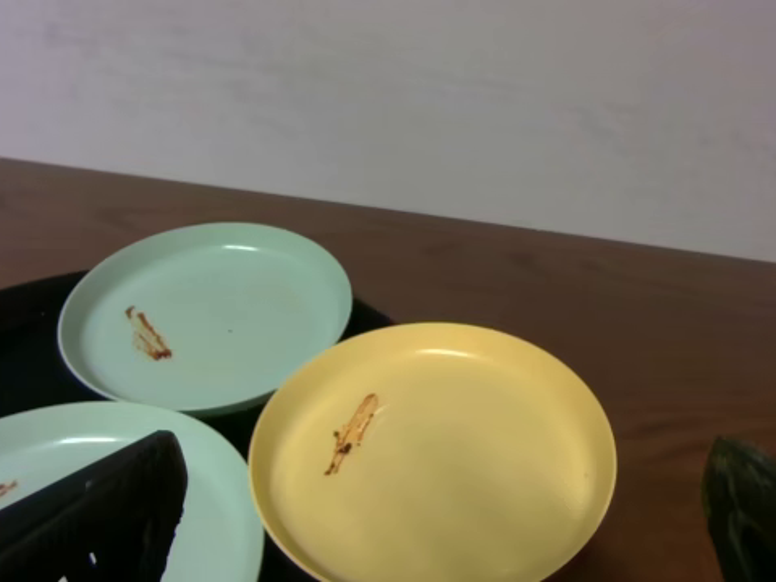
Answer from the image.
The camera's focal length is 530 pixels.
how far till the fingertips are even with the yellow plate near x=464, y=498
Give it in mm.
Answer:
It's 127 millimetres.
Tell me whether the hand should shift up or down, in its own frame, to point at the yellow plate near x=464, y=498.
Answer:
You'd move down.
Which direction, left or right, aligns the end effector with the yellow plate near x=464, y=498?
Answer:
The answer is right.
